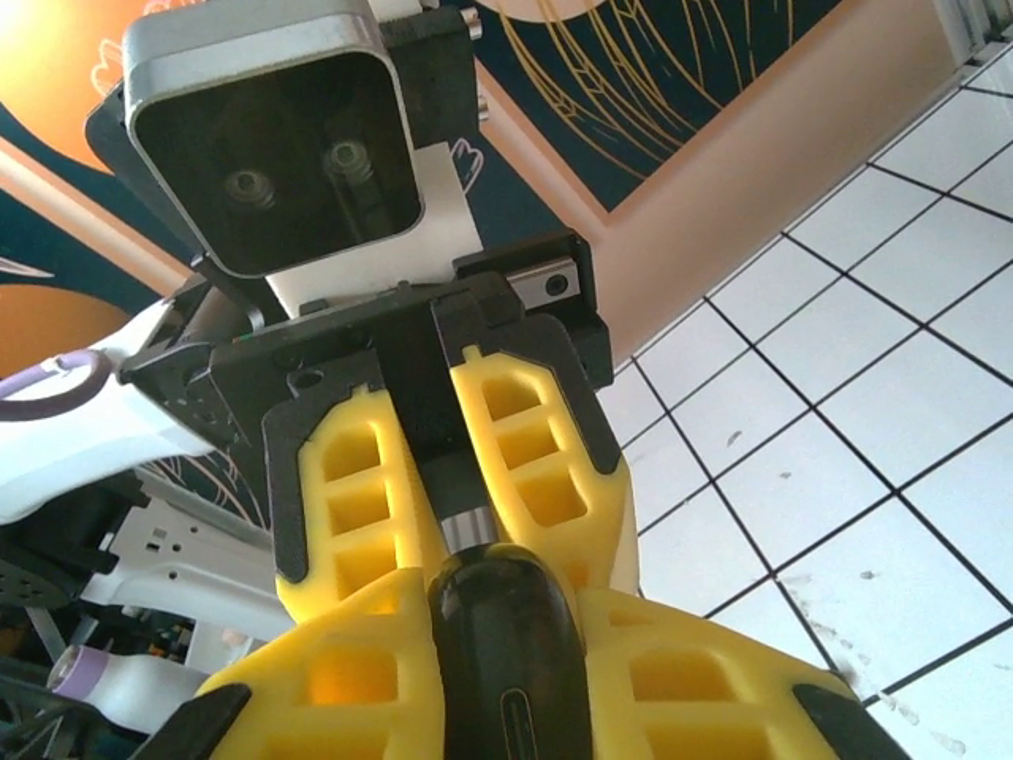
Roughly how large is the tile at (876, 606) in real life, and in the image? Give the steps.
Real span ≈ 9.4 cm
Endpoints: (823, 642), (952, 556)
Span in the image = √((952 - 823)² + (642 - 556)²) = 155 px
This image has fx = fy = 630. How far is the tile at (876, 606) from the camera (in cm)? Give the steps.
Depth = focal length × real span / span in the image = 630 × 9.4 / 155 = 38.2 cm
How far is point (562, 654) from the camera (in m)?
0.073
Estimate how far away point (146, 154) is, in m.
0.097
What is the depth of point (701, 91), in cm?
63.5
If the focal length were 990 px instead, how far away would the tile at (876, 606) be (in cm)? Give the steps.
Depth = focal length × real span / span in the image = 990 × 9.4 / 155 = 60.0 cm
